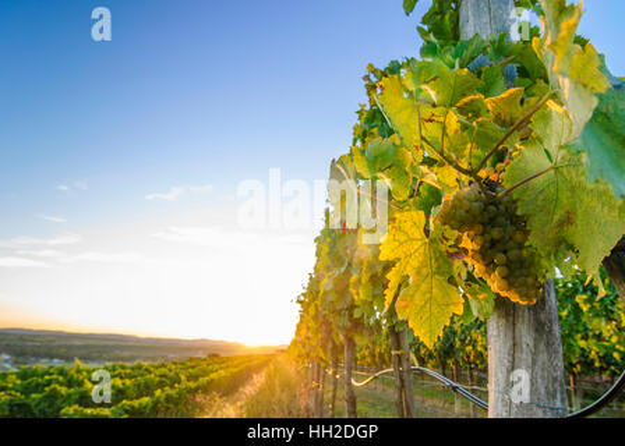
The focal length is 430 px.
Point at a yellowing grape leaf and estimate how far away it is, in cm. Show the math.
Location: (422, 276)
Endpoints: (403, 212), (437, 337)
Size in pixels = sqrt((437 - 403)**2 + (337 - 212)**2) = 130 px
Real size ~ 16.7 cm
Depth = focal length * real size / size in pixels = 430 * 16.7 / 130 = 55.2 cm
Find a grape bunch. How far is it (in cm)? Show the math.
Location: (494, 241)
Endpoints: (459, 191), (535, 301)
Size in pixels = sqrt((535 - 459)**2 + (301 - 191)**2) = 134 px
Real size ~ 15.3 cm
Depth = focal length * real size / size in pixels = 430 * 15.3 / 134 = 49.1 cm
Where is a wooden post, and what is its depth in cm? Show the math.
Location: (526, 360)
Endpoints: (525, 417), (546, 282)
Size in pixels = sqrt((546 - 525)**2 + (417 - 282)**2) = 137 px
Real size ~ 23.6 cm
Depth = focal length * real size / size in pixels = 430 * 23.6 / 137 = 74.1 cm
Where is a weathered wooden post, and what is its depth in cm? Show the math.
Location: (349, 377)
Endpoints: (348, 335), (350, 417)
Size in pixels = sqrt((350 - 348)**2 + (417 - 335)**2) = 82 px
Real size ~ 68.8 cm
Depth = focal length * real size / size in pixels = 430 * 68.8 / 82 = 360.8 cm
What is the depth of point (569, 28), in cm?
32.3
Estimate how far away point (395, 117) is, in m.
0.505
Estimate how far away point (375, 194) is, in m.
0.568
